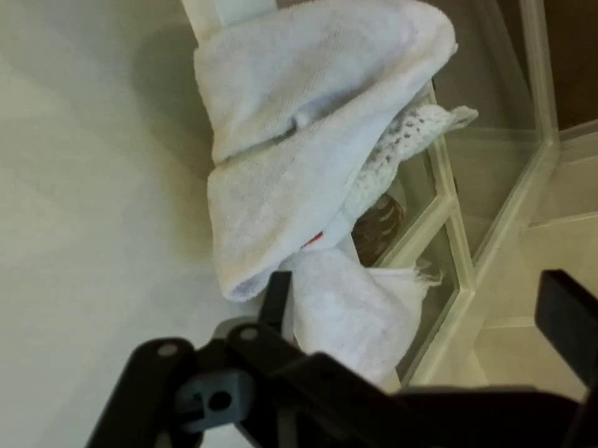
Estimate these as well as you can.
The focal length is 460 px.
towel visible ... YES.
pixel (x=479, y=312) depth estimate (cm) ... 56
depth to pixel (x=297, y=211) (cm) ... 28
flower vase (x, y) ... Not in view.
